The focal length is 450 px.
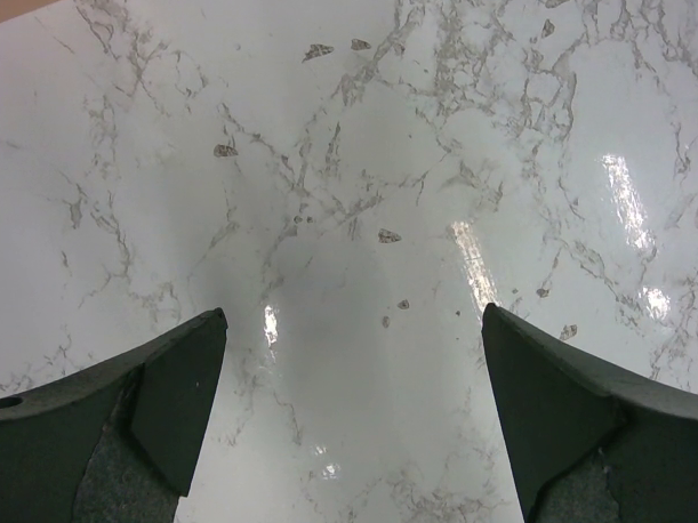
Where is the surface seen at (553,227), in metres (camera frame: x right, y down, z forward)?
(0.101, -0.017, 0.220)

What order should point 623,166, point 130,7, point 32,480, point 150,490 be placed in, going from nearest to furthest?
point 32,480 → point 150,490 → point 130,7 → point 623,166

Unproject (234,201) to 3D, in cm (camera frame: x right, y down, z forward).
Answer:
(-5.3, -2.8, 20.8)

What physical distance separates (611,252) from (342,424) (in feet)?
0.53

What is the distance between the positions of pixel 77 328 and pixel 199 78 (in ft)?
0.42

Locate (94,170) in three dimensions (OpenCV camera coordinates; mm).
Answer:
(-115, -41, 203)

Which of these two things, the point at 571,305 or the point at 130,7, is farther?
the point at 571,305

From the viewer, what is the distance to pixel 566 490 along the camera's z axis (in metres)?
0.09

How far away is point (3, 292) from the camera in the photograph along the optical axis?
7.97 inches

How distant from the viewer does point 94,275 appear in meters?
0.20

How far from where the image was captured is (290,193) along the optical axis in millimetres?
210

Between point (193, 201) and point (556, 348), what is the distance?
16.5 centimetres

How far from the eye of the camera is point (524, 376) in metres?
0.11

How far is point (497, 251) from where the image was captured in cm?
21.8

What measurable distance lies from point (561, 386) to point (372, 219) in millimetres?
134

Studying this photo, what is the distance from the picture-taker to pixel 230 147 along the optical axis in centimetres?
20.6

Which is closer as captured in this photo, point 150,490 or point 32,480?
point 32,480

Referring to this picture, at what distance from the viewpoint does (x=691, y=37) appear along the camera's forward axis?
219 millimetres

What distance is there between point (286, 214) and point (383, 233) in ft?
0.15

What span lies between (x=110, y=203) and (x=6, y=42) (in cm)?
8.1

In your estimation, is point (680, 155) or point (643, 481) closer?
point (643, 481)

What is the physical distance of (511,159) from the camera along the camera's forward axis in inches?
8.51

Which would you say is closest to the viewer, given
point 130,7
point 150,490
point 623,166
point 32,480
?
point 32,480
